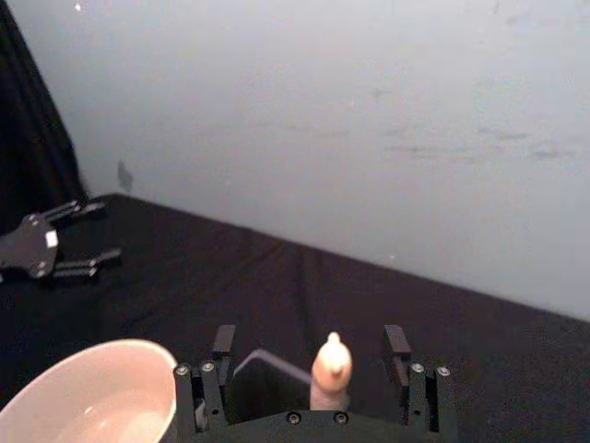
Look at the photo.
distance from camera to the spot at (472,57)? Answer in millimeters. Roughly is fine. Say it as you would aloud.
Three hundred twenty-one millimetres
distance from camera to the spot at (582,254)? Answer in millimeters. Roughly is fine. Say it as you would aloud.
Three hundred thirty-seven millimetres
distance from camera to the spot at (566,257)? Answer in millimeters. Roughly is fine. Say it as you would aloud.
Three hundred forty-six millimetres
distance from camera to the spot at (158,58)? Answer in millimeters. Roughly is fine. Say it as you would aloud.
Five hundred sixty-seven millimetres
